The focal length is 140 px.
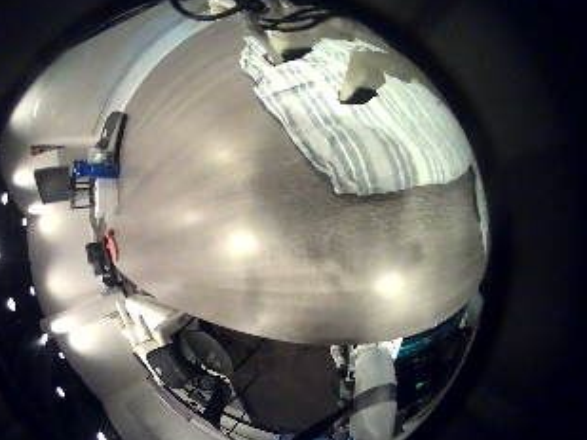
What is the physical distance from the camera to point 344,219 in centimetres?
18.6

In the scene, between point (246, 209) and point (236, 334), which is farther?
point (236, 334)

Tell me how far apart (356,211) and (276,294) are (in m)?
0.162

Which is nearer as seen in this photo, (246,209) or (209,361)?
(246,209)

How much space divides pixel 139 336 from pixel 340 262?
2.557 metres

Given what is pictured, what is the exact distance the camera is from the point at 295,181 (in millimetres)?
195

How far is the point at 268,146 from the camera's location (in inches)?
7.86

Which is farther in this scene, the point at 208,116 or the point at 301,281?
the point at 208,116

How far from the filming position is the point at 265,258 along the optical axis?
205 mm

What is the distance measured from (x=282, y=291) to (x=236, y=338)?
153.1 cm

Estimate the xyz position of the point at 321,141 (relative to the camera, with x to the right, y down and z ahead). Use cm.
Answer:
(3.9, -9.3, 16.9)

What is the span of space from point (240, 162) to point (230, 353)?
1980mm

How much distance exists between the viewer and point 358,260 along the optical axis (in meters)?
0.183

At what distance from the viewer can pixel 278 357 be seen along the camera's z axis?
102.6 centimetres

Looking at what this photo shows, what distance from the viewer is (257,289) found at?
207 mm

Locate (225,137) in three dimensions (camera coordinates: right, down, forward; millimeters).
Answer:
(-104, -148, 212)

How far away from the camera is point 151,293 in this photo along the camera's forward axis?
0.280 metres

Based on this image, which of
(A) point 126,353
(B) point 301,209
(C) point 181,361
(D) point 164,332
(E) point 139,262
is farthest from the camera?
(A) point 126,353

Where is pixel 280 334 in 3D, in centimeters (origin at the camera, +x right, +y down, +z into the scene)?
(-0.7, 19.6, 20.1)

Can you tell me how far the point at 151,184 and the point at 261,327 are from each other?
454 millimetres

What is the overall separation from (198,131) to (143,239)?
375mm

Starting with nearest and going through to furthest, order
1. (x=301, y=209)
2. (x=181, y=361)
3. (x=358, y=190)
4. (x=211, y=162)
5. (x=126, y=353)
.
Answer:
(x=358, y=190), (x=301, y=209), (x=211, y=162), (x=181, y=361), (x=126, y=353)

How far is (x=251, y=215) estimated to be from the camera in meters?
0.207
